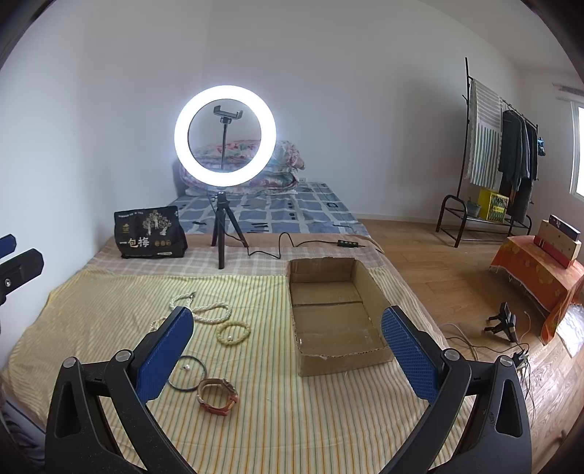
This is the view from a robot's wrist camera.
<question>What depth would a depth sensor at the camera report for the surface at (165, 77) (m)?</question>
<answer>0.9</answer>
<question>I'd like the distance from the camera to the surface at (381, 115). Measure in m.</question>
<answer>1.5</answer>
<question>Could you check which is nearer to the camera, the surface at (218, 153) or the surface at (395, 95)?</question>
<answer>surface at (218, 153)</answer>
<question>Checking: how far is the surface at (321, 164) from the surface at (455, 245) (m)?</question>
<answer>1.3</answer>
<question>the depth at the surface at (391, 189) (m)?</question>
<answer>1.8</answer>
